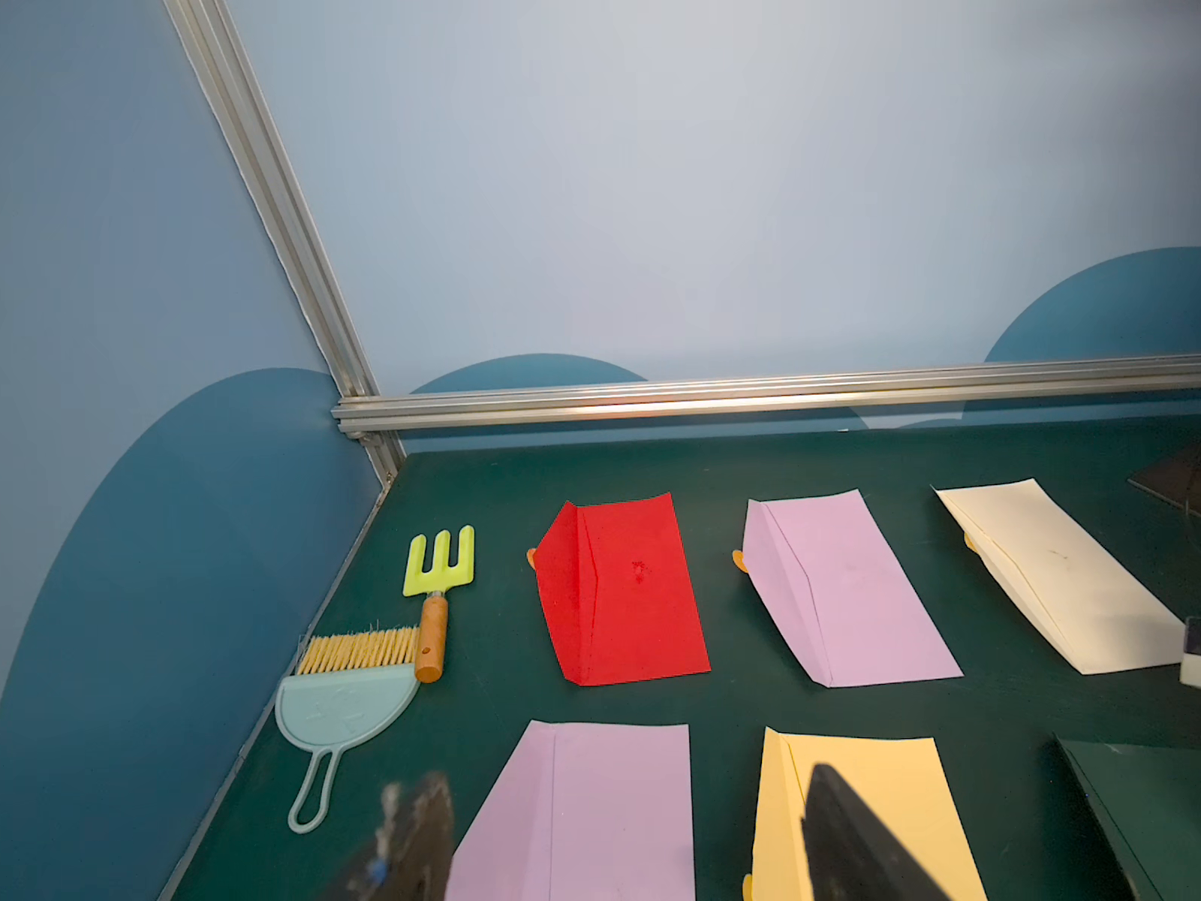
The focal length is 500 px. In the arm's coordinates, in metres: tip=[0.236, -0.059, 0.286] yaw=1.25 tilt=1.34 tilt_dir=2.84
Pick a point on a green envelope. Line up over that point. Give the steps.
Green envelope: at (1195, 836)
Where the gripper would land: below the picture
Offset right in the picture ≈ 0.340 m
Offset up in the picture ≈ 0.071 m
Picture right, in the arm's axes = (cos(yaw), sin(yaw)) = (cos(1.25), sin(1.25)) = (0.315, 0.949)
Picture up, in the arm's axes = (-sin(yaw), cos(yaw)) = (-0.949, 0.315)
Move = offset right × picture right + offset up × picture up = 0.340 × (0.315, 0.949) + 0.071 × (-0.949, 0.315) = (0.040, 0.345) m
Target = tip + move = (0.236, -0.059) + (0.040, 0.345) = (0.276, 0.286) m
Distance to move = √(0.040² + 0.345²) = 0.347 m
Lined up before moving (within 0.02 m)? 0.347 ≥ 0.02, so no
